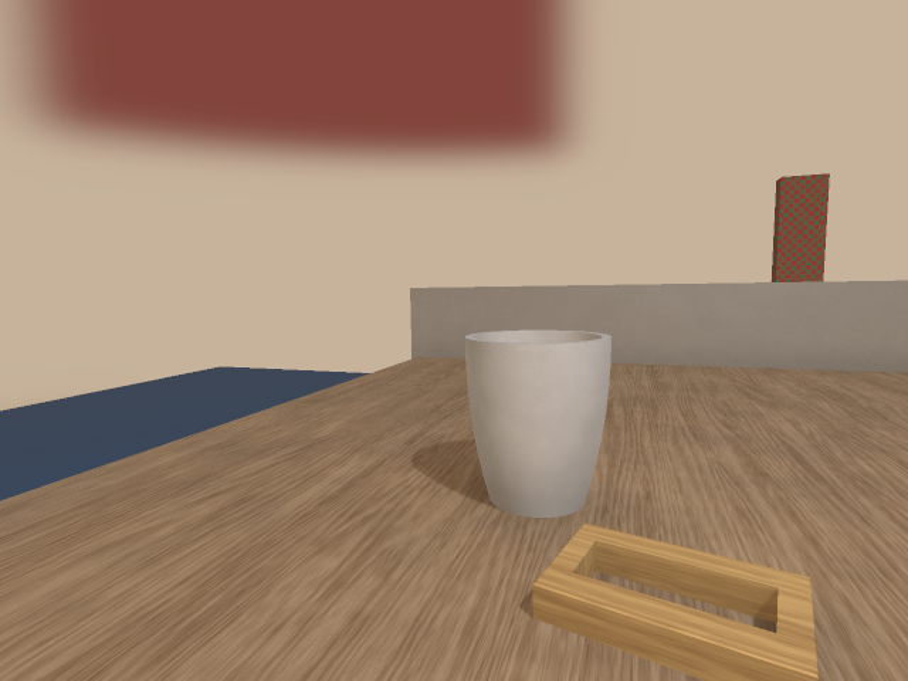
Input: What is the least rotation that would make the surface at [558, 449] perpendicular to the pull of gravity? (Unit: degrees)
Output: 81 degrees
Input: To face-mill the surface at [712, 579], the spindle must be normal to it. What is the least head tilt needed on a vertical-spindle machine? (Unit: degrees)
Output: 89 degrees
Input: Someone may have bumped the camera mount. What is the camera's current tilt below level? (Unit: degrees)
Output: 6 degrees
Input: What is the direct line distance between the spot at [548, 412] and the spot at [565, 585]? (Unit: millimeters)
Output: 87mm
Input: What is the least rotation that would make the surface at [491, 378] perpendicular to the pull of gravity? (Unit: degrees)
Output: 87 degrees
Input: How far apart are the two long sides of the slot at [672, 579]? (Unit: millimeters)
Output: 29mm
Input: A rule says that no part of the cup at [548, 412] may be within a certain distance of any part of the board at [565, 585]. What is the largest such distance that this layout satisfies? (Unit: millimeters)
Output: 31mm
